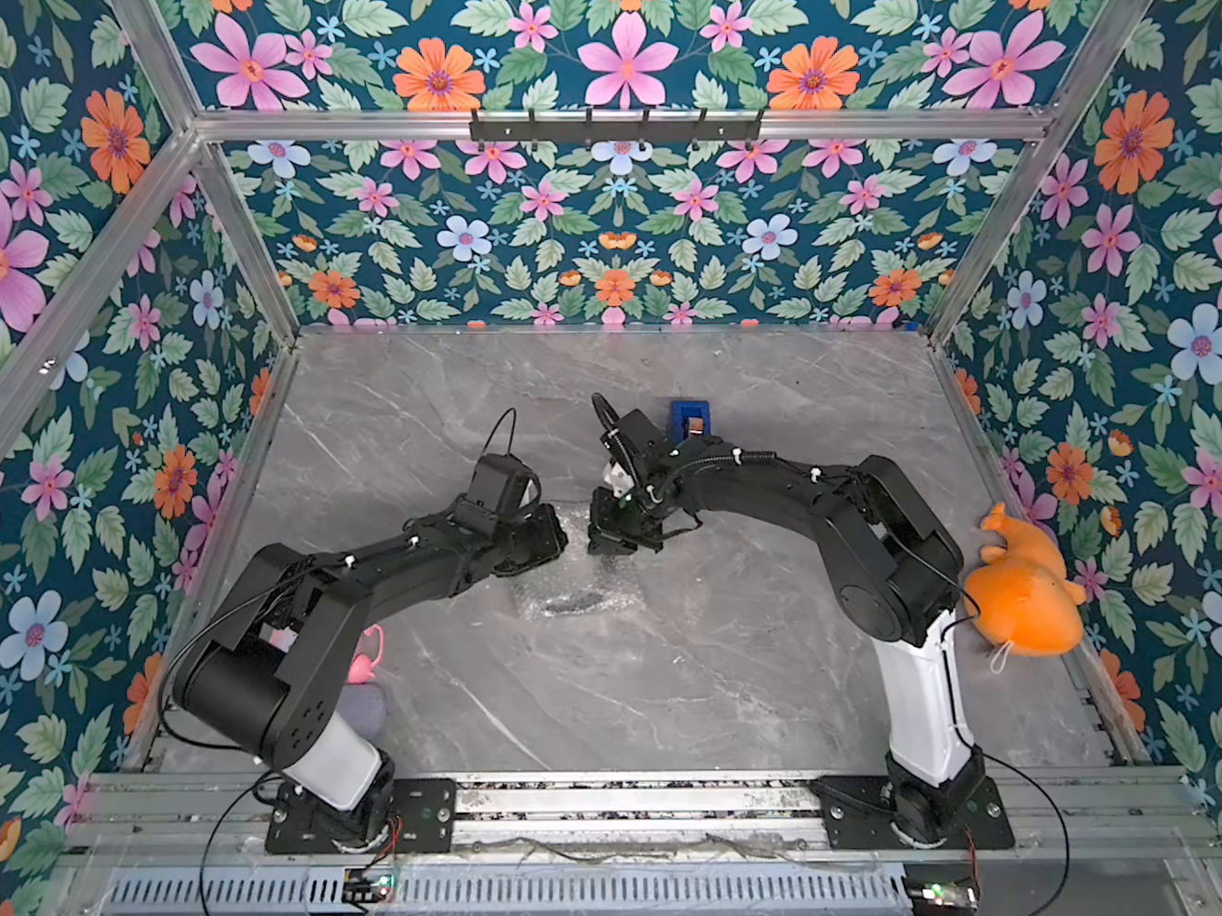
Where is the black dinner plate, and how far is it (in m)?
(582, 601), 0.886 m
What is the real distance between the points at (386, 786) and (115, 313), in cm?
63.4
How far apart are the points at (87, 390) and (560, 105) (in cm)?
69.1
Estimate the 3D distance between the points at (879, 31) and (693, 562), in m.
0.733
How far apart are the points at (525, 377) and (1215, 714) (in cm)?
96.7
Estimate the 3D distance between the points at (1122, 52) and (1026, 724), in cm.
83.9
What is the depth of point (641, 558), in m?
0.950
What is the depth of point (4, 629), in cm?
67.6
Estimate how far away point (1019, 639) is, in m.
0.816
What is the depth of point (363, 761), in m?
0.627
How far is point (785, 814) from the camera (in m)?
0.763
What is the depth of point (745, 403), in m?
1.124
